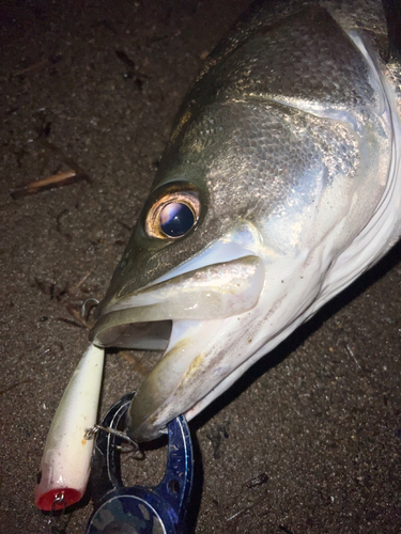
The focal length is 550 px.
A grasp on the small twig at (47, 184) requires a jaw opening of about 0.006 metres.
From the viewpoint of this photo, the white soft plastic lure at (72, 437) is 0.221 metres away.
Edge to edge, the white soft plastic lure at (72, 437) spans 0.017 metres.
